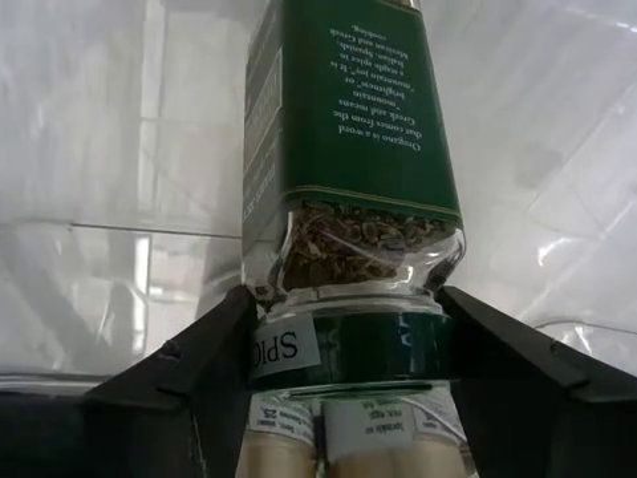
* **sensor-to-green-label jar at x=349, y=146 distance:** 8.7 cm
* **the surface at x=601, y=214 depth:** 22.1 cm
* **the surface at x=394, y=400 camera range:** 17.9 cm
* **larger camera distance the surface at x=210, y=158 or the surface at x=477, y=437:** the surface at x=210, y=158
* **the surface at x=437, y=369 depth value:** 8.0 cm
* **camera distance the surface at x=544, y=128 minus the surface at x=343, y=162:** 10.0 cm
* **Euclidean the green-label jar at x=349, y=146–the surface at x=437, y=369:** 4.6 cm
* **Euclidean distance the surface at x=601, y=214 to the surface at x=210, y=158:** 19.6 cm
